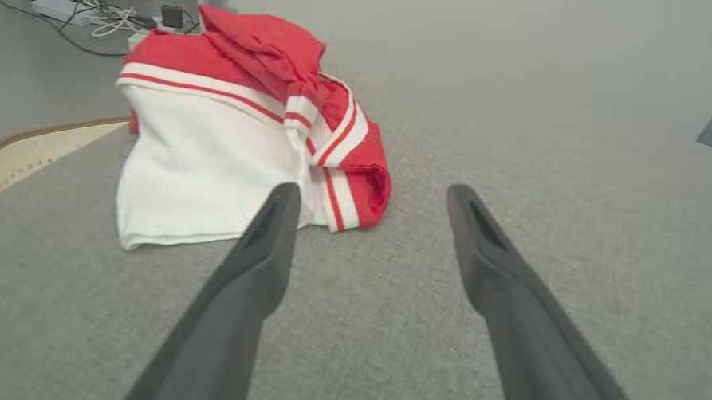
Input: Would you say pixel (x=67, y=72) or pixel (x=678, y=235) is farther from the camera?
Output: pixel (x=67, y=72)
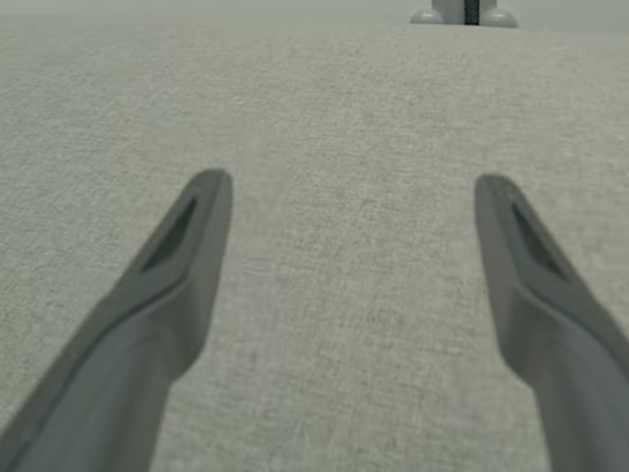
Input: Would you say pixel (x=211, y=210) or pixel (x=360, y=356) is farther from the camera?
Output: pixel (x=360, y=356)
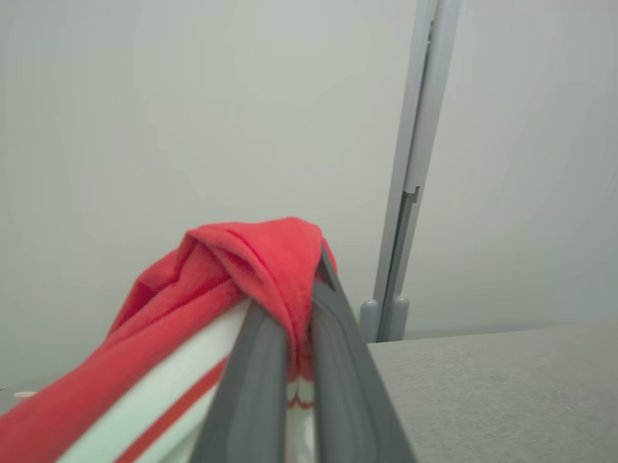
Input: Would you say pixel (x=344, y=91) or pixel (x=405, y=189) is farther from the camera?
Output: pixel (x=405, y=189)
